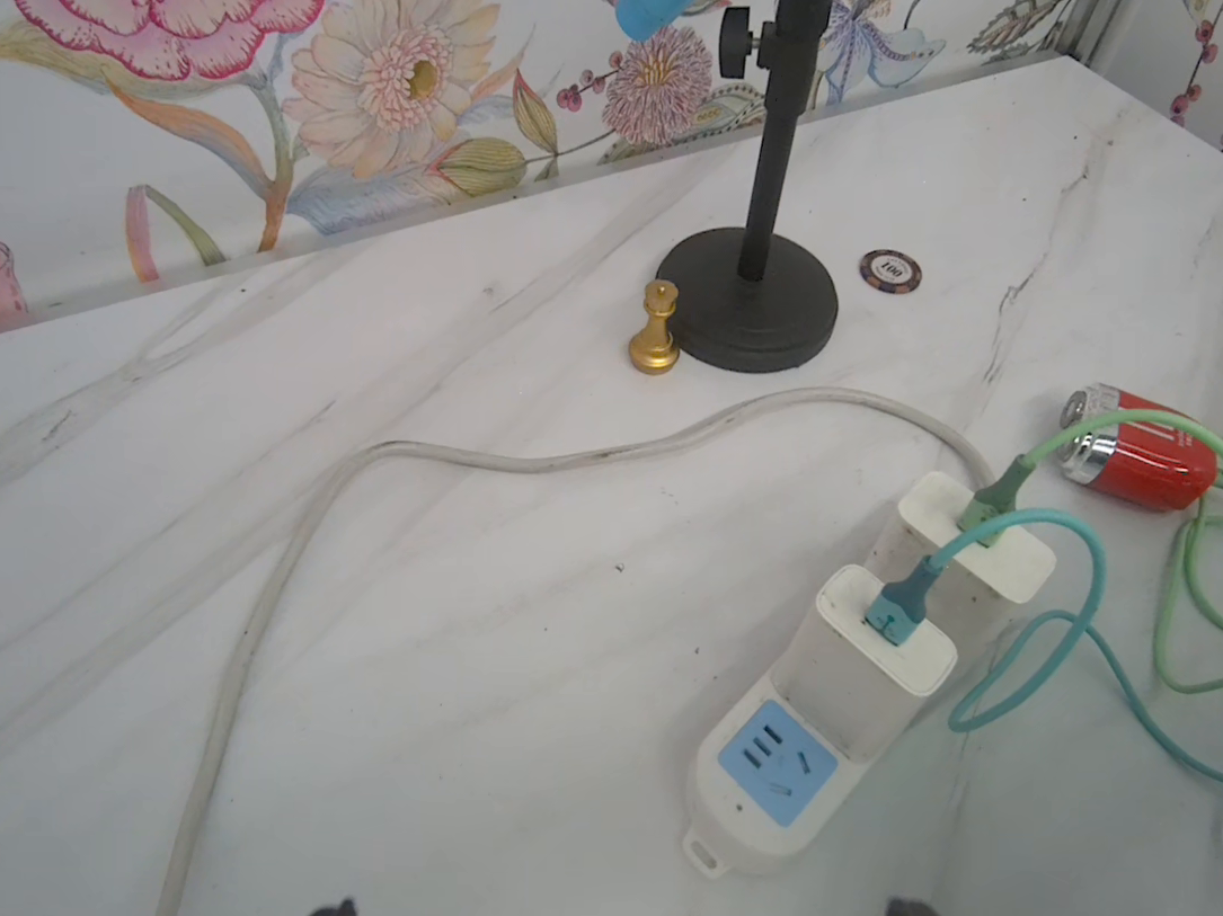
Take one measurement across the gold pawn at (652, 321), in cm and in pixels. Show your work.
True span ≈ 4.8 cm
Opposite edges: (651, 282), (654, 374)
Apparent span = √((654 − 651)² + (374 − 282)²) = 92 px
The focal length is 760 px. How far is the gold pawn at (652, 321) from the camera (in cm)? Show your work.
Depth = focal length × true span / apparent span = 760 × 4.8 / 92 = 39.7 cm
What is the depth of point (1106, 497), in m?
0.403
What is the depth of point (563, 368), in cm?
42.8
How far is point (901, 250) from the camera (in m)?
0.513
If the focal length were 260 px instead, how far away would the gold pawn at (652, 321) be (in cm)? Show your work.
Depth = focal length × true span / apparent span = 260 × 4.8 / 92 = 13.6 cm
